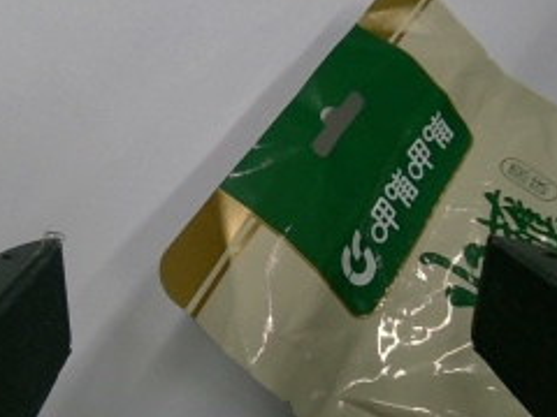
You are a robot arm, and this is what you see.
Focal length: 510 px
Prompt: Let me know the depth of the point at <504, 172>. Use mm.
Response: 151 mm

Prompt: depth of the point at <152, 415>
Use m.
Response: 0.111 m

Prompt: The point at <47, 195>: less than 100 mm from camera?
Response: No

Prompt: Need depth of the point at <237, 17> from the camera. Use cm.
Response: 17.6 cm

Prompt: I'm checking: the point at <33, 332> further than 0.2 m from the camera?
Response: No

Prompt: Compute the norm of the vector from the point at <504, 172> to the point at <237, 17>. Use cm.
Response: 9.9 cm

